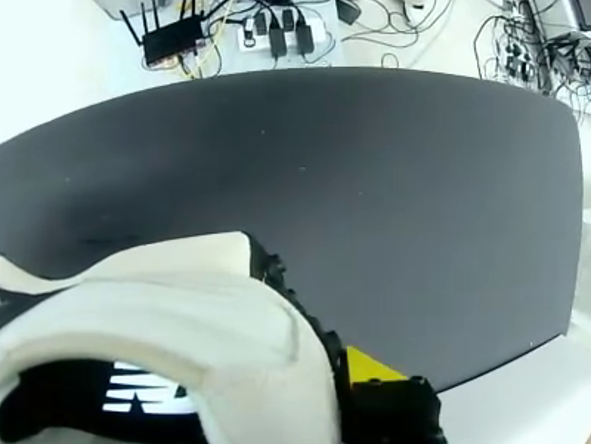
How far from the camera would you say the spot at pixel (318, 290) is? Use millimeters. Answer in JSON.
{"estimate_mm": 305}
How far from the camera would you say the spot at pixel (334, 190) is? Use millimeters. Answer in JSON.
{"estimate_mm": 294}
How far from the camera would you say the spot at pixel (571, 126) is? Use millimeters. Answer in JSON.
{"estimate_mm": 321}
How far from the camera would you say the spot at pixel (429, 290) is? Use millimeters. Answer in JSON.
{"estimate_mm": 319}
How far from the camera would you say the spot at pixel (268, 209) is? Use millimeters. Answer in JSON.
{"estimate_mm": 289}
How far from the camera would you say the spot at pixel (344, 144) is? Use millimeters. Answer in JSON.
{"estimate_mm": 289}
